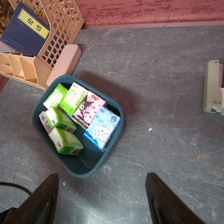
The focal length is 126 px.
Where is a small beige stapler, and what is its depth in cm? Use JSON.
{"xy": [218, 87], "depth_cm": 23.1}
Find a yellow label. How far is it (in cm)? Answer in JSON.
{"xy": [33, 24], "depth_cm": 42.5}
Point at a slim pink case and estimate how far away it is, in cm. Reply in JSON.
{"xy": [64, 61], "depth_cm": 43.0}
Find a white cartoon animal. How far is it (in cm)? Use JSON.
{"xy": [102, 130], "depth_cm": 25.5}
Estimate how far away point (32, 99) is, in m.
0.48
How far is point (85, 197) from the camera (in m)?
0.28
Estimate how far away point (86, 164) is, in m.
0.30
